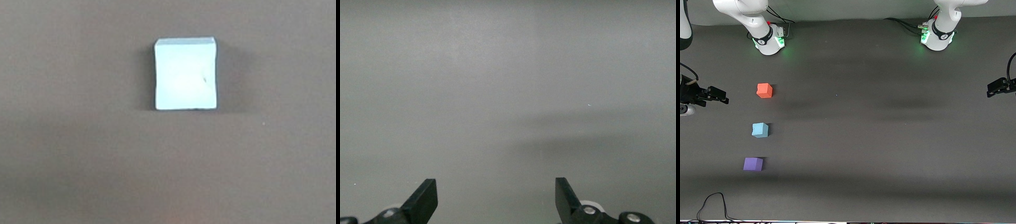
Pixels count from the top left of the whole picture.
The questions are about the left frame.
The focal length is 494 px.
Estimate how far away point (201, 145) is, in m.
0.536
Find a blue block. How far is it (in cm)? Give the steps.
Pixel: (186, 71)
Edge pixels: (186, 38), (186, 110)
Apparent size = 110 - 38 = 72 px
True size ≈ 6.8 cm
Distance = focal length * true size / apparent size = 494 * 6.8 / 72 = 46.7 cm
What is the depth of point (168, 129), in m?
0.536
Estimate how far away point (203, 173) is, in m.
0.542
